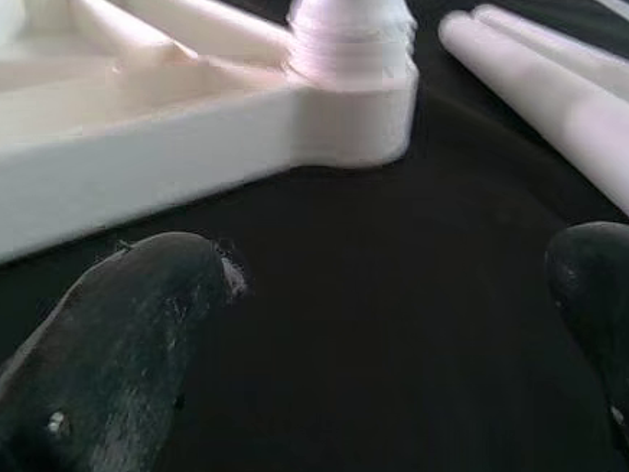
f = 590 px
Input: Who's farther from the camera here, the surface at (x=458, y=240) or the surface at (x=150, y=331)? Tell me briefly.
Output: It would be the surface at (x=458, y=240).
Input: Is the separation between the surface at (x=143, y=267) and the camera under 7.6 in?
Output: yes
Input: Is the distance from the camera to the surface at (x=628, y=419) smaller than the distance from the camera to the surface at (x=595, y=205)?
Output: yes
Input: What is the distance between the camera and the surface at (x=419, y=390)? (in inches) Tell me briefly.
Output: 6.5 in or so.
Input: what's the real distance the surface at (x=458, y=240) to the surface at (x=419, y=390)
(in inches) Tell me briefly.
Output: Roughly 3.0 in in a straight line.
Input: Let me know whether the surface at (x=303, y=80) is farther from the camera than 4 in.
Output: yes
